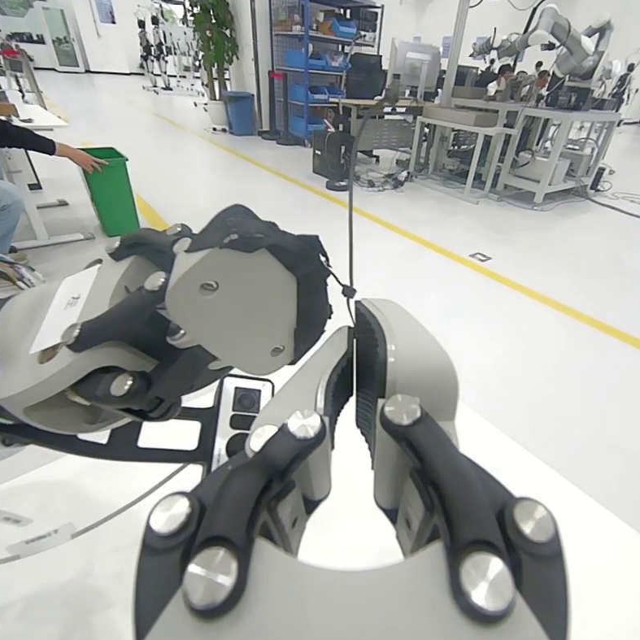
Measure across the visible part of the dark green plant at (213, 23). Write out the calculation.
True span ≈ 51.1 cm
Opposite edges: (193, 29), (233, 19)
Span in pixels = √((233 - 193)² + (29 - 19)²) = 41 px
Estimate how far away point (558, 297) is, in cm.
211.1
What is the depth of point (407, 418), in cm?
8.4
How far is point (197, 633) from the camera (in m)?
0.053
